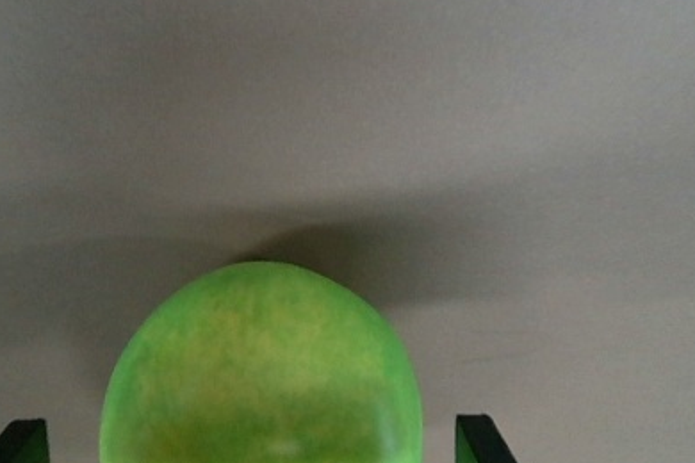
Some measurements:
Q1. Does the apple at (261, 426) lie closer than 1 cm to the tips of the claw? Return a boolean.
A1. false

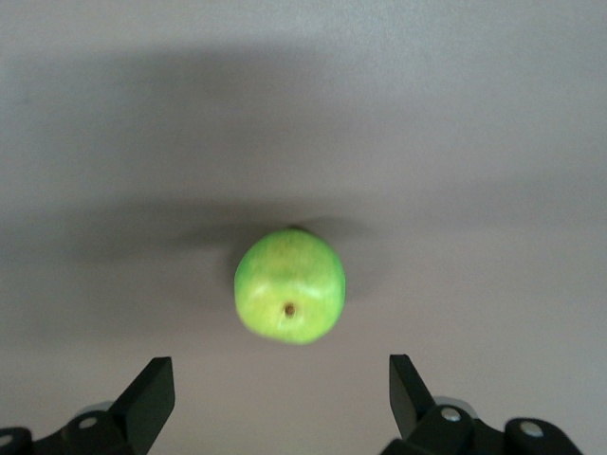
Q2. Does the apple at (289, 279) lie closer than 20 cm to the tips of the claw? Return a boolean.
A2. true

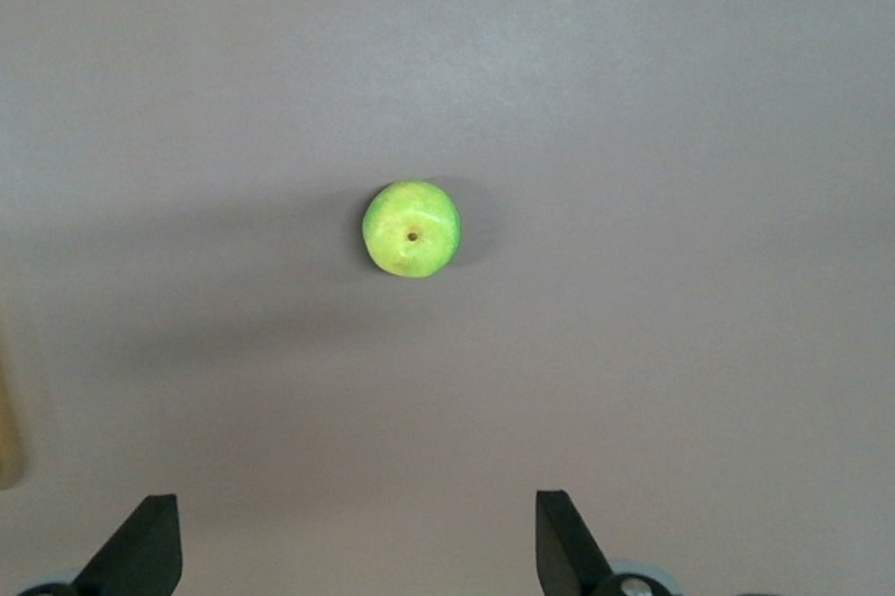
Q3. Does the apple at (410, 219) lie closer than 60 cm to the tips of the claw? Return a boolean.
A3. true

